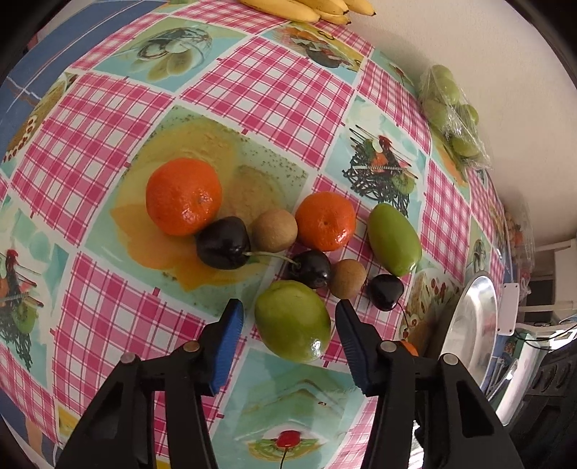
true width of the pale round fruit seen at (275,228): 1 in
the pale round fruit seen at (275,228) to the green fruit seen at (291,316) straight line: 2 in
